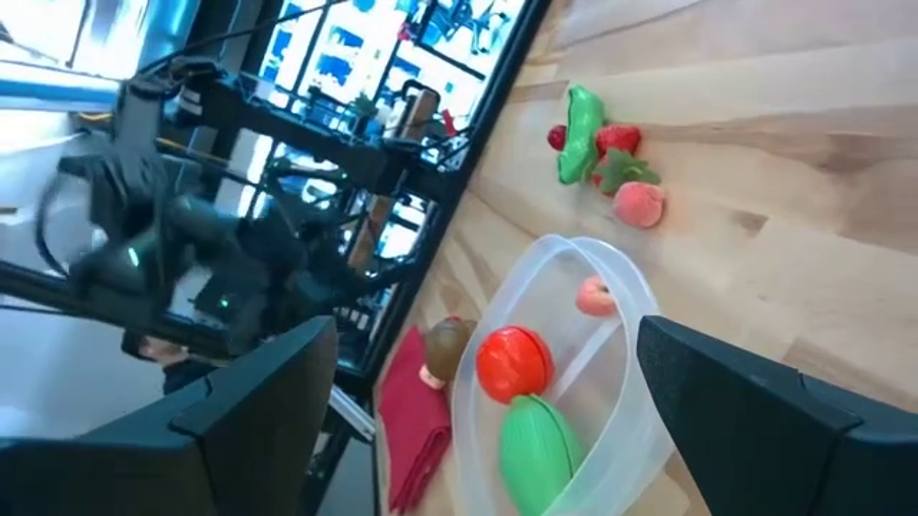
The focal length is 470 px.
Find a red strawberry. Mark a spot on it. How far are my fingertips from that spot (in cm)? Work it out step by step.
Where the fingertips would meet: at (502, 334), depth ~ 10.9 cm
Red strawberry: at (617, 136), depth ~ 34.6 cm
Forward = object depth - fingertip depth = 34.6 - 10.9 = 23.7 cm
Right of the fingertips ~ 10.8 cm
Down from the fingertips ~ -10.6 cm
Total distance = sqrt(forward**2 + right**2 + down**2) = sqrt(23.7**2 + 10.8**2 + (-10.6)**2) = 28.1 cm
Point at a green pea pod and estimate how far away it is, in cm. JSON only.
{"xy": [578, 158], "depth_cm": 38.2}
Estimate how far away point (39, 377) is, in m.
3.314
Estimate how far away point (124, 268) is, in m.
0.374
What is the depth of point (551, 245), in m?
0.316
